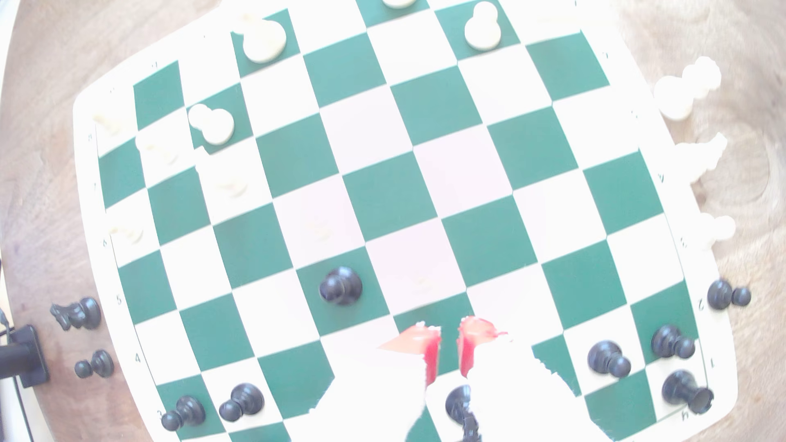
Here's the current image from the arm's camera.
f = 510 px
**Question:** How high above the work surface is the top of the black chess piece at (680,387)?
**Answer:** 3.3 centimetres

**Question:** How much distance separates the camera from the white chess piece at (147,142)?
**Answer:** 23.0 centimetres

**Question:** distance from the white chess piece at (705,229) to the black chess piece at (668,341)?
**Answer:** 6.3 centimetres

